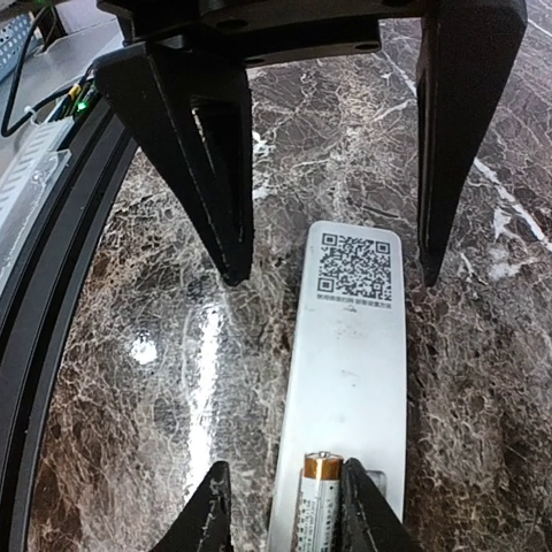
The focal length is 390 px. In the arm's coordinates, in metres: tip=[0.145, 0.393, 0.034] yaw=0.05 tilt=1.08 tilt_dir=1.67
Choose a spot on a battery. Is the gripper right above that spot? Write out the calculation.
Battery: at (316, 511)
Spot straight below the gripper: (288, 479)
Gap right in the image: about 0.008 m
Gap up in the image: about -0.009 m
Image right, in the arm's axes = (cos(yaw), sin(yaw)) = (cos(0.05), sin(0.05)) = (0.999, 0.050)
Image up, in the arm's axes = (-sin(yaw), cos(yaw)) = (-0.050, 0.999)
Move = gap right * image right + gap up * image up = 0.008 * (0.999, 0.050) + (-0.009) * (-0.050, 0.999) = (0.008, -0.009) m
Target = tip + move = (0.145, 0.393) + (0.008, -0.009) = (0.153, 0.384) m
Distance to move = sqrt(0.008^2 + (-0.009)^2) = 0.012 m
Lined up (within 0.02 m)? 0.012 < 0.02, so yes
